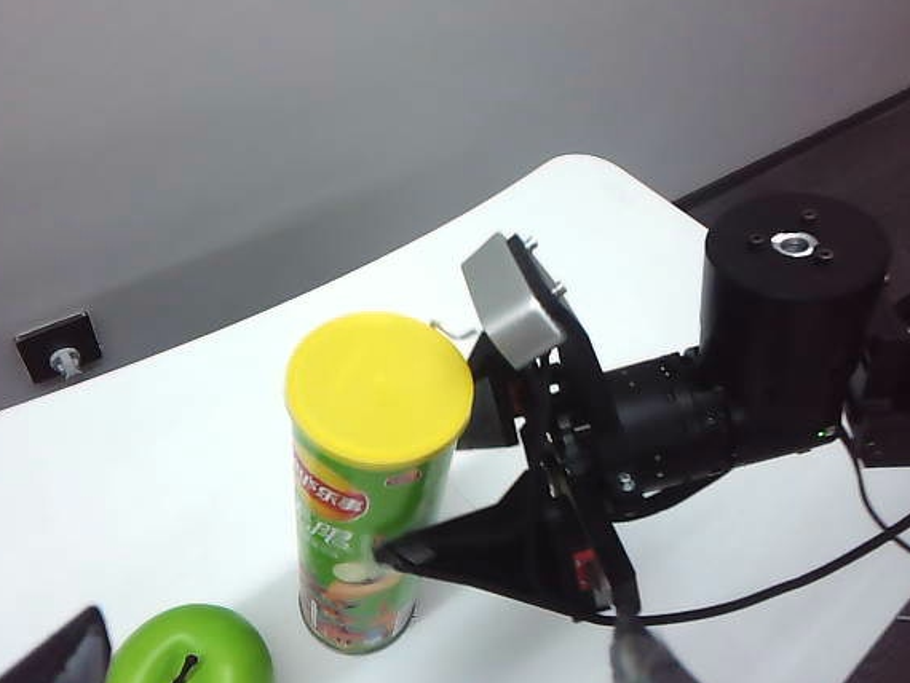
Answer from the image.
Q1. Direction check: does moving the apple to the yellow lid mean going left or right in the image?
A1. right

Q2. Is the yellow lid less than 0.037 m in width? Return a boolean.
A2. False

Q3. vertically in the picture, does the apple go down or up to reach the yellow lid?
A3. up

